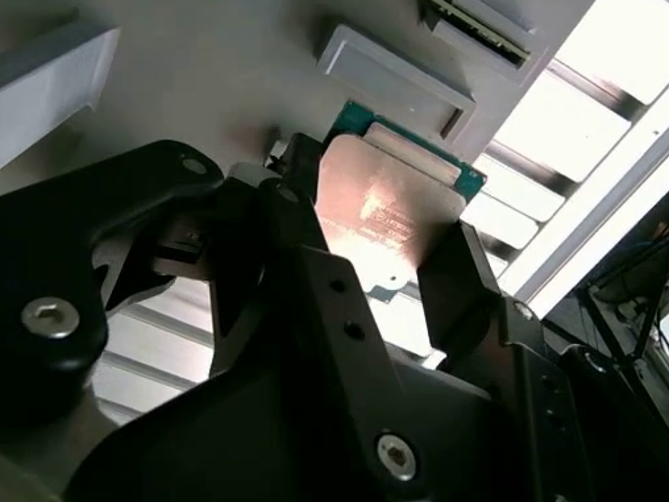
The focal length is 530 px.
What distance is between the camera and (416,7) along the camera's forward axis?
0.18 metres

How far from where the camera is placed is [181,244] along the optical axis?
0.10m

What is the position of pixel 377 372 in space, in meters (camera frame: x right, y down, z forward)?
(0.006, 0.017, 0.074)

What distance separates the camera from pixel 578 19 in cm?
17.8

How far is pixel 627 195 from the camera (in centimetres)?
22.5

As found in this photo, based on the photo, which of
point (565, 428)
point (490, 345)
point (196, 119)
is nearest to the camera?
point (565, 428)

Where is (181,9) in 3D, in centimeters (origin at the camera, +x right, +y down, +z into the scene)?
(-5.4, -8.4, 18.0)

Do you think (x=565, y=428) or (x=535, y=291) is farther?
(x=535, y=291)

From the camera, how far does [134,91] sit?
197 millimetres

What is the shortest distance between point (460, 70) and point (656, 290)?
101.6 centimetres

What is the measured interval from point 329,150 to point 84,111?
4.76 inches

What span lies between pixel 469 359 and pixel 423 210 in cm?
4.7

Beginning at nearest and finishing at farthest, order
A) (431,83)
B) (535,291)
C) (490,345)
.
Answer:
(490,345) → (431,83) → (535,291)

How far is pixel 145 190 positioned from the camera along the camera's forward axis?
0.09 m

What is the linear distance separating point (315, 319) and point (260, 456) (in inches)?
0.83

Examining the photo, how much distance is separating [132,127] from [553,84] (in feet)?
0.54

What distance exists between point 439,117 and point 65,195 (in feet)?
0.46

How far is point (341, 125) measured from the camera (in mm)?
132

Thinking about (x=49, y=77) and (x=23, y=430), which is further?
(x=49, y=77)

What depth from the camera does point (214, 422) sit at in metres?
0.07

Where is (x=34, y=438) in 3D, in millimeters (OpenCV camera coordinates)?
(-35, 22, 61)

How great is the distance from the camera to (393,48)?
0.18 meters

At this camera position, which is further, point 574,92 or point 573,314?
point 573,314
